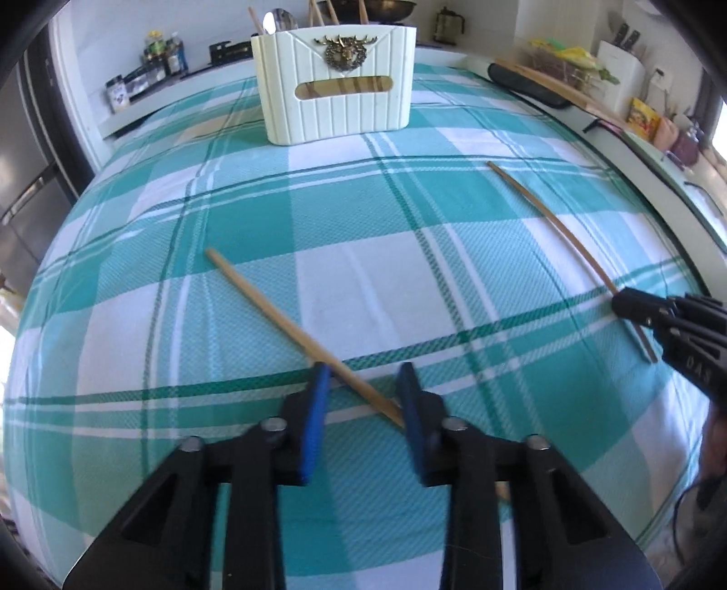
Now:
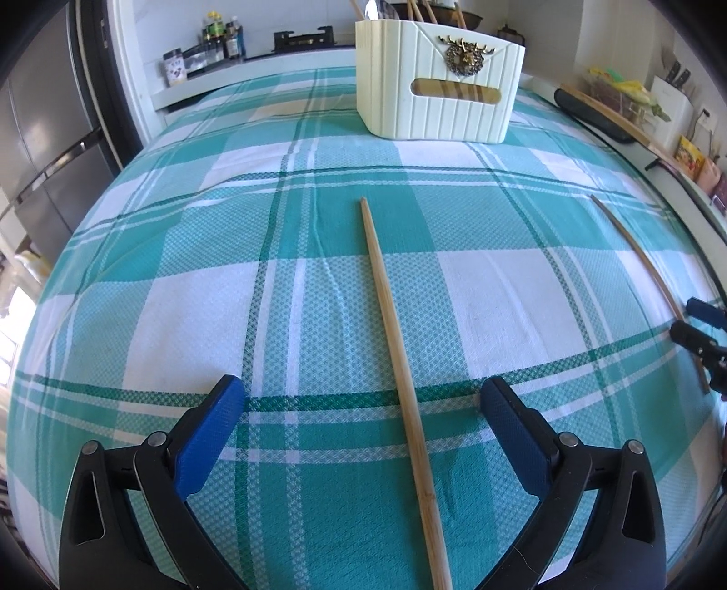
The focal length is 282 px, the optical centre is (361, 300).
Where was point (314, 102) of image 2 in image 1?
[233, 117]
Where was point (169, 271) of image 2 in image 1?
[103, 298]
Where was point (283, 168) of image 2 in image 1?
[187, 193]
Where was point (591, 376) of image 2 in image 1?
[460, 360]
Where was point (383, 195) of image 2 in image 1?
[261, 206]
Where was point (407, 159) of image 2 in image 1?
[294, 164]
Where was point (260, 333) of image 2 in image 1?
[156, 340]
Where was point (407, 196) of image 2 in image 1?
[283, 202]
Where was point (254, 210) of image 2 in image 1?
[160, 237]
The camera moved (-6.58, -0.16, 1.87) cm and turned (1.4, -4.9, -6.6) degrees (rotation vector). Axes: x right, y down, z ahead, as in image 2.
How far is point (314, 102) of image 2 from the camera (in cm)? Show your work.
Match in image 1: (233, 117)
Lens distortion: too large to triangulate
Depth by eye ≈ 32.9 cm
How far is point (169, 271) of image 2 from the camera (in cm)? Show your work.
Match in image 1: (103, 298)
Lens distortion: too large to triangulate
Depth by eye ≈ 15.0 cm
